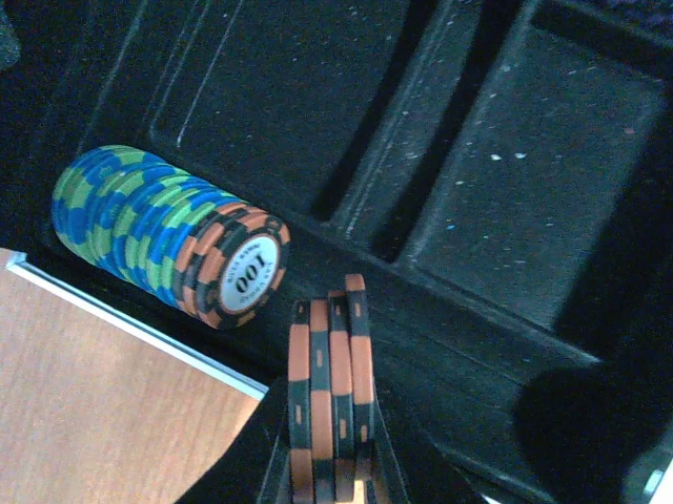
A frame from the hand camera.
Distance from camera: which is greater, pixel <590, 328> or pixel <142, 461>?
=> Pixel <142, 461>.
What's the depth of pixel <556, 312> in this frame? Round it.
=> Around 14 centimetres.
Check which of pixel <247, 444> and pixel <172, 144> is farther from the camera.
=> Pixel <172, 144>.
